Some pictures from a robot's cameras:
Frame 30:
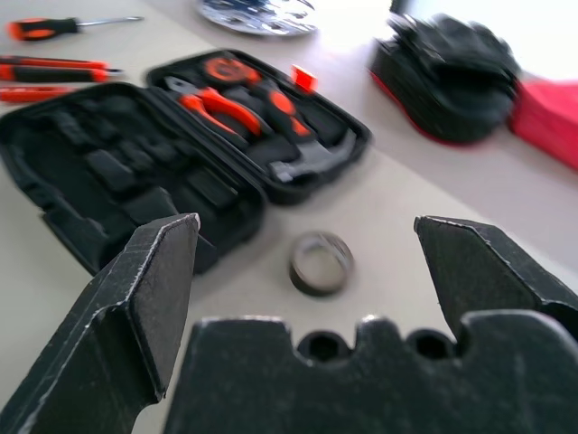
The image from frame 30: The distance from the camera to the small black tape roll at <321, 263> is 10.4 inches.
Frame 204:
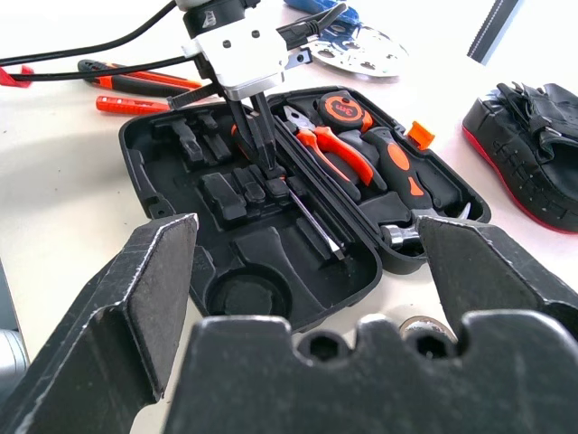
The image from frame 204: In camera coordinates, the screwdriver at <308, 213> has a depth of 11.7 inches.
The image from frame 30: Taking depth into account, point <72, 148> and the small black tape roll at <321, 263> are 9.5 inches apart.
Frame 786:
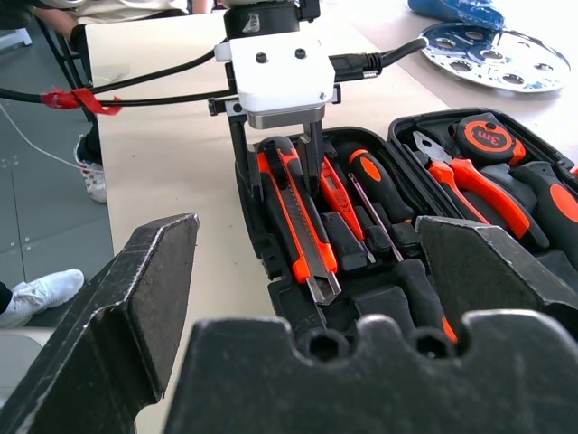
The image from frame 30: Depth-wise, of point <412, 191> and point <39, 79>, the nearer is point <412, 191>.
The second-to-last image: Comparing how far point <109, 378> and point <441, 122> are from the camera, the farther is point <441, 122>.
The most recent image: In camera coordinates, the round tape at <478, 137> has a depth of 13.0 inches.
